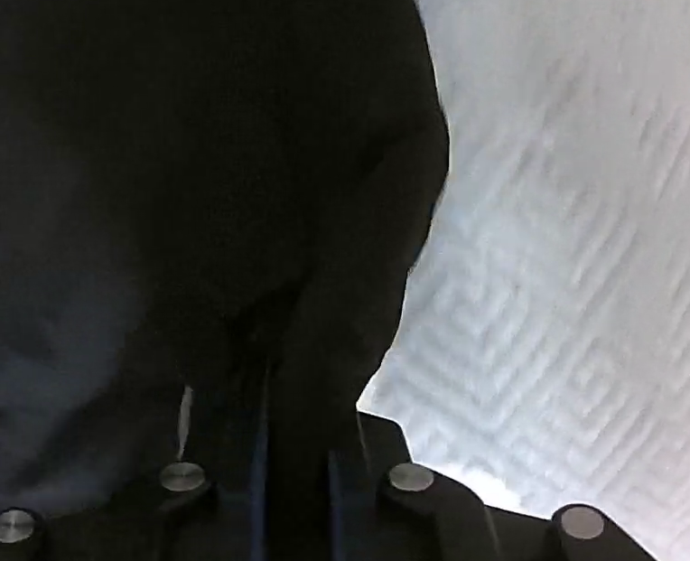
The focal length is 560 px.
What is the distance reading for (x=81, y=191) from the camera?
0.19 meters

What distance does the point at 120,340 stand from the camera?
0.625 feet

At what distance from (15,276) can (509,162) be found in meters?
0.19

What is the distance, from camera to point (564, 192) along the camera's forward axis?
0.19m

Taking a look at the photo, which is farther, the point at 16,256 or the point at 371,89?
the point at 16,256

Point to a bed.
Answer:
(641, 275)

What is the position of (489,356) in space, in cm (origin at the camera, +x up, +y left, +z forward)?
(-2.8, -5.2, 19.4)

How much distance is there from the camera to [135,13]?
18.2 cm

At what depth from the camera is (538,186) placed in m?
0.19

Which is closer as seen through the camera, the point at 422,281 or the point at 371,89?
the point at 371,89

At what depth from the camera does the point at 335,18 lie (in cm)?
16.4

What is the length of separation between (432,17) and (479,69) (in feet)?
0.09

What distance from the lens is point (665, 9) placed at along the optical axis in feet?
0.60

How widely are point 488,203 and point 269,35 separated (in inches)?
3.83

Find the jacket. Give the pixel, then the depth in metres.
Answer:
(45, 131), 0.187 metres

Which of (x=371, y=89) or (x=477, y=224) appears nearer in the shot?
(x=371, y=89)

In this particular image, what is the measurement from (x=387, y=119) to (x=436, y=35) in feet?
0.20

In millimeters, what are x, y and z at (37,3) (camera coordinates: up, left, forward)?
(112, 125, 181)

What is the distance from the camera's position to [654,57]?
18.5cm
